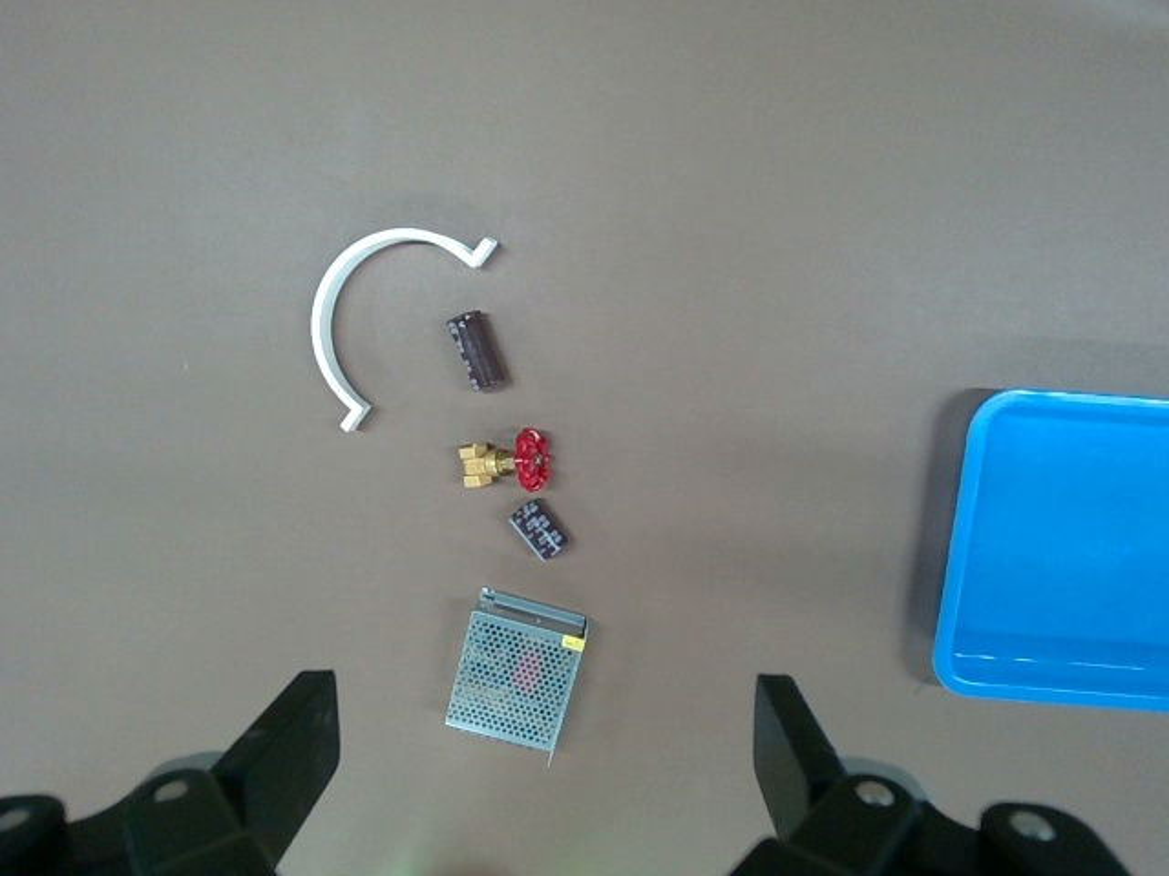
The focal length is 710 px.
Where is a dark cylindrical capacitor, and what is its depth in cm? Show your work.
Pixel: (468, 329)
Opposite edges: (464, 315), (493, 388)
Apparent size = sqrt((493 - 464)^2 + (388 - 315)^2) = 79 px
Physical size: about 6.3 cm
Depth = focal length * physical size / apparent size = 710 * 6.3 / 79 = 56.6 cm
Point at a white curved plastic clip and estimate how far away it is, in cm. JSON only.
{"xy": [338, 272], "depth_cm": 57.5}
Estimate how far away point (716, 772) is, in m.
0.650
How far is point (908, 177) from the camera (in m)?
0.565
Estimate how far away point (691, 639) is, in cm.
63.1
